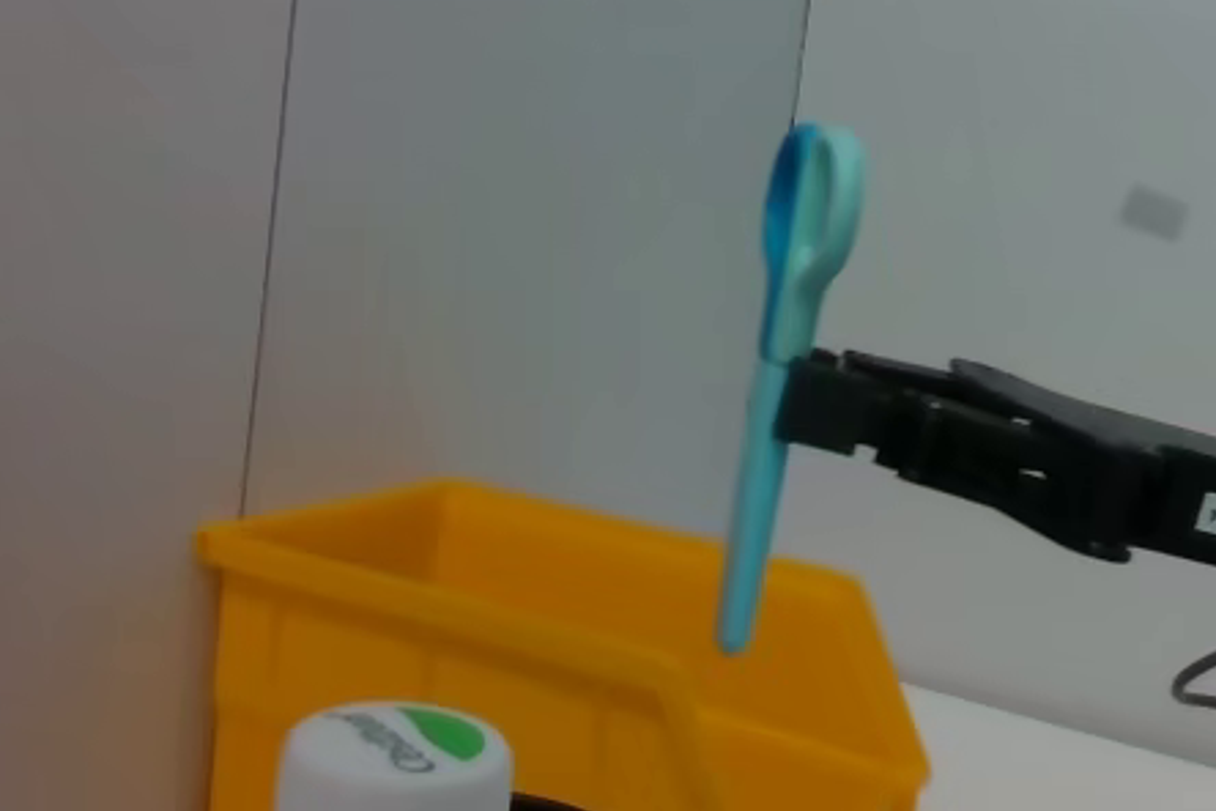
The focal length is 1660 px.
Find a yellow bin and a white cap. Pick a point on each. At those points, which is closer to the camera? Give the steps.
Yellow bin: pixel (765, 768), depth ≈ 59.1 cm
White cap: pixel (393, 793), depth ≈ 21.4 cm
Comparison: 21.4 < 59.1
Closer: white cap
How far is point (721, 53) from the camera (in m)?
0.829
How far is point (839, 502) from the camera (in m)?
0.901
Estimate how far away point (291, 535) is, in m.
0.578
